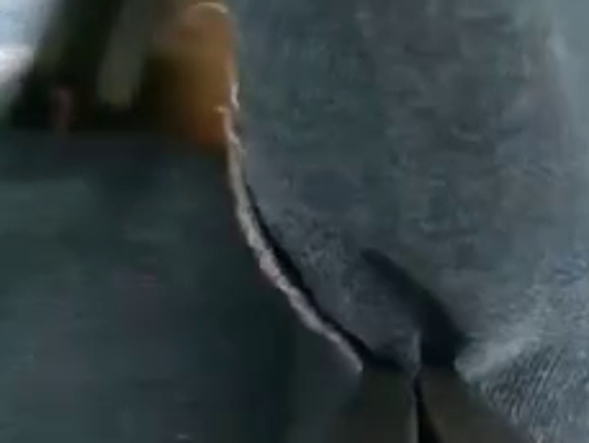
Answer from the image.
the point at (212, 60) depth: 15 cm
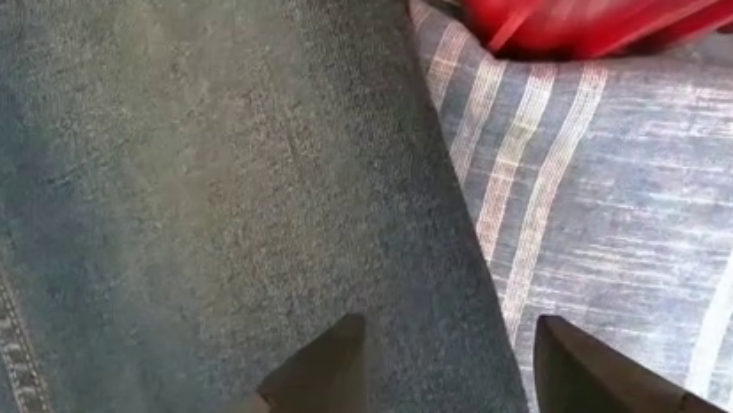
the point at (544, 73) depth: 19 cm
